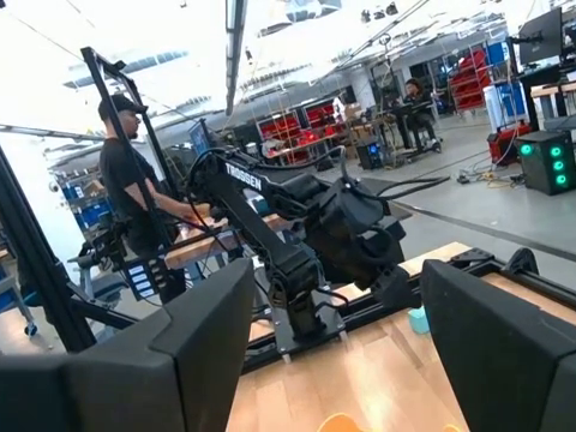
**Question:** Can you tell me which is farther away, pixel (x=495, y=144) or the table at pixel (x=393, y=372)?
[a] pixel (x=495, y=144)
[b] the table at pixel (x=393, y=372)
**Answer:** [a] pixel (x=495, y=144)

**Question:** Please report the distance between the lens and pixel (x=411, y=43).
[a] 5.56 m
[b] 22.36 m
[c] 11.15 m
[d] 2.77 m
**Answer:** [a] 5.56 m

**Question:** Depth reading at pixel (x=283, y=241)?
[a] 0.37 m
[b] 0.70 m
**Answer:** [b] 0.70 m

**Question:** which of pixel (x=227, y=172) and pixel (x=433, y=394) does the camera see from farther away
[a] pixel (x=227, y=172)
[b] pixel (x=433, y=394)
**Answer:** [a] pixel (x=227, y=172)

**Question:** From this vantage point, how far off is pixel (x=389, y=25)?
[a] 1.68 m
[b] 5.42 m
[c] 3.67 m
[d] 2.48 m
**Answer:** [b] 5.42 m

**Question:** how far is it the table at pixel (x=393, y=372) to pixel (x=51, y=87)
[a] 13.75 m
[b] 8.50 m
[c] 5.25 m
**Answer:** [c] 5.25 m

